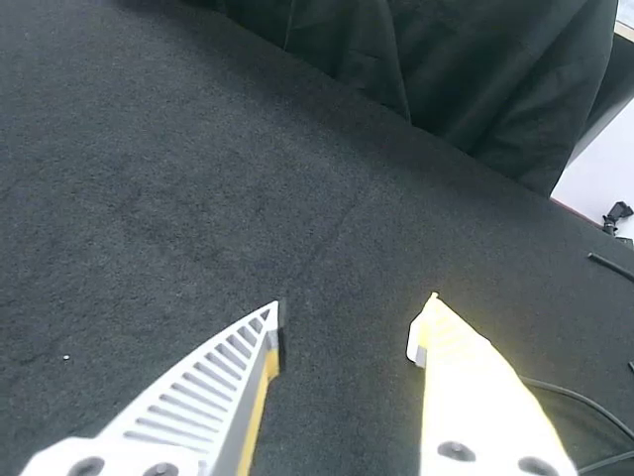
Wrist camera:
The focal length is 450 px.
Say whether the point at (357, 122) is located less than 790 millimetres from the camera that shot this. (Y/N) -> Y
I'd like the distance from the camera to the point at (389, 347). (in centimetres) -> approximately 27.7 centimetres
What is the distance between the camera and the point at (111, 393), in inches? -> approximately 8.4 inches
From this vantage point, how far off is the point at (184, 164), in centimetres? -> approximately 31.9 centimetres
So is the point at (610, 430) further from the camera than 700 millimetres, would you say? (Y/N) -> N
